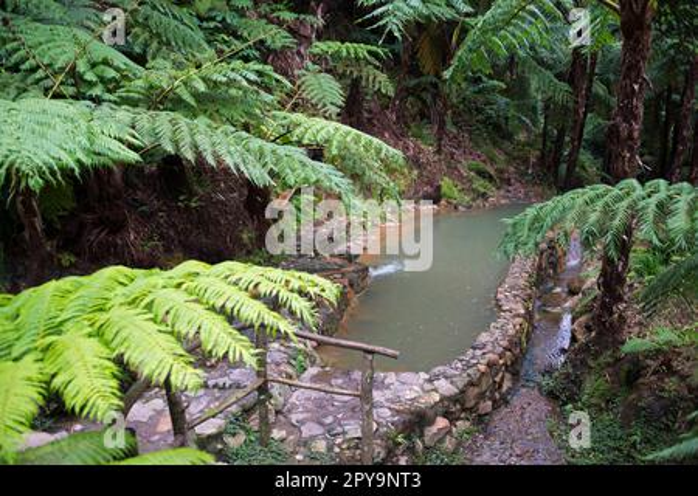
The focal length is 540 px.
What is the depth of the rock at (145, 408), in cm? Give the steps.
Edges: (127, 414), (164, 407)
Actual span ≈ 21.7 cm
Span in the image = √((164 − 127)² + (414 − 407)²) = 38 px
Depth = focal length × actual span ÷ span in the image = 540 × 21.7 ÷ 38 = 308.4 cm
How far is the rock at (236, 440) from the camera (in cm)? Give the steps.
Edges: (222, 438), (246, 437)
Actual span ≈ 13.4 cm
Span in the image = √((246 − 222)² + (438 − 437)²) = 24 px
Depth = focal length × actual span ÷ span in the image = 540 × 13.4 ÷ 24 = 301.5 cm
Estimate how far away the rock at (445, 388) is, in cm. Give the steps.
Edges: (436, 380), (453, 395)
Actual span ≈ 16.2 cm
Span in the image = √((453 − 436)² + (395 − 380)²) = 23 px
Depth = focal length × actual span ÷ span in the image = 540 × 16.2 ÷ 23 = 380.3 cm
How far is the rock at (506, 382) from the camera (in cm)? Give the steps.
Edges: (508, 372), (505, 393)
Actual span ≈ 17.4 cm
Span in the image = √((508 − 505)² + (393 − 372)²) = 21 px
Depth = focal length × actual span ÷ span in the image = 540 × 17.4 ÷ 21 = 447.4 cm
